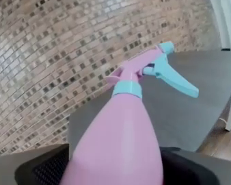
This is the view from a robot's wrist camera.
- distance from camera to the spot at (26, 96) (m): 0.785
- distance from camera to the desk at (193, 108) (m): 0.350
- distance from camera to the spot at (29, 91) (m): 0.790
